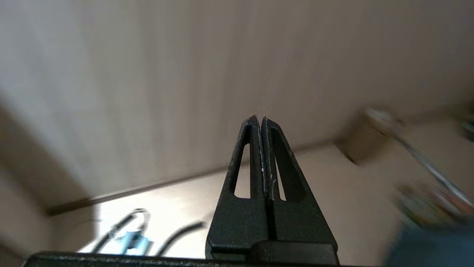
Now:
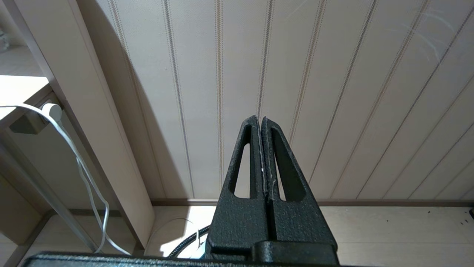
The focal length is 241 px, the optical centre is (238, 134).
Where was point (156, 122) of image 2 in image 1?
[29, 120]
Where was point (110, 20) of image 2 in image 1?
out of view
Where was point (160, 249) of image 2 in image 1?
hidden
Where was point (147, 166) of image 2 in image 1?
[29, 172]
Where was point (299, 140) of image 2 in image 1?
[204, 119]
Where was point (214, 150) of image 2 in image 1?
[115, 141]
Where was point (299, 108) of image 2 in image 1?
[199, 88]
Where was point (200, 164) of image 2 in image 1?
[100, 159]
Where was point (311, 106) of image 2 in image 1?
[210, 85]
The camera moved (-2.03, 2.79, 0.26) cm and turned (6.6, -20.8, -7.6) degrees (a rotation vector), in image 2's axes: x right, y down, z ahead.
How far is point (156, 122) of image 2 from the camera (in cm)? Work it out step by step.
Same point in image 1: (29, 120)
Lens distortion: small
Corrected for the turn = (29, 120) rotated by (-6.6, 20.8, 7.6) degrees = (151, 131)
Shift in y = 131 - 122 = 9 px, too small to triangulate
Depth by eye ≈ 78.7 cm
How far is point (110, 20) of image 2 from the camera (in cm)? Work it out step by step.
Same point in image 1: out of view, so can't triangulate
Depth by eye ≈ 58.2 cm
